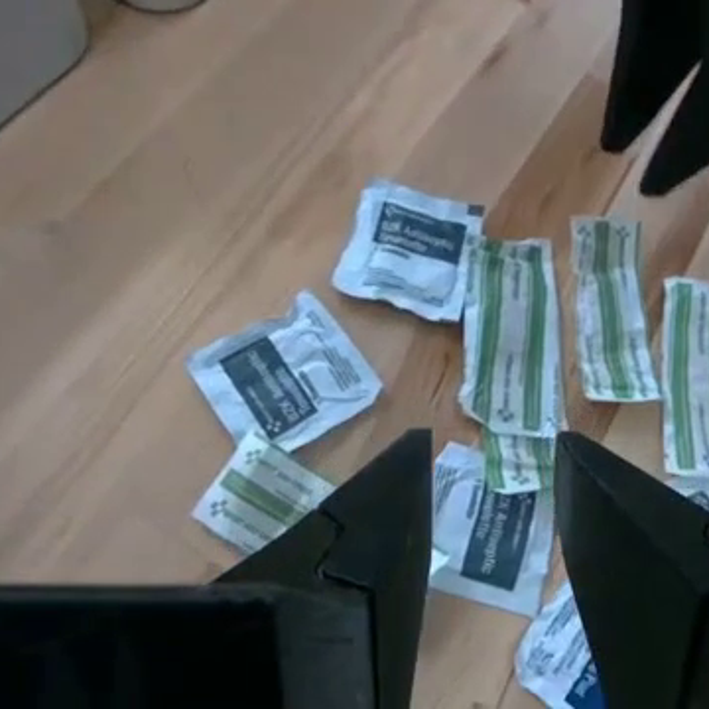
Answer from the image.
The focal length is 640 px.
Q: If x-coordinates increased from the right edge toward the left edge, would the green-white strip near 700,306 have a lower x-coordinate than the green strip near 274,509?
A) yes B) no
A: A
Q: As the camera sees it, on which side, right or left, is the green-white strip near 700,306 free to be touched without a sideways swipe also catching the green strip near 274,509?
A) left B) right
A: B
